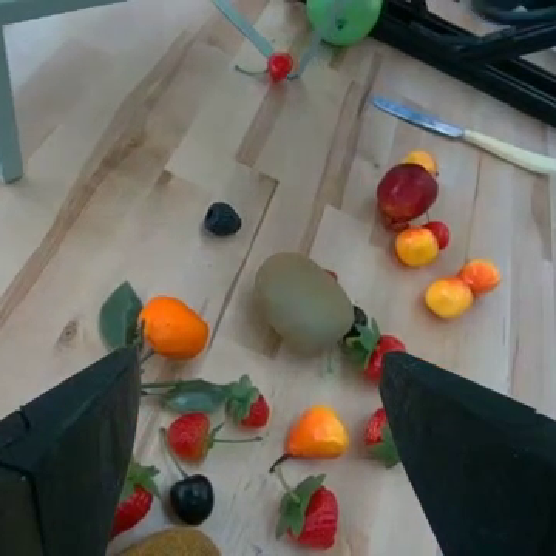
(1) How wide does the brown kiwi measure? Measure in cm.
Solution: The brown kiwi: about 7.3cm.
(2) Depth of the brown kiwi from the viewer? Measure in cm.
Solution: Its depth is about 32.0cm.
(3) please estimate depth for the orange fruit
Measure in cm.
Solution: I'd say 28.6cm.
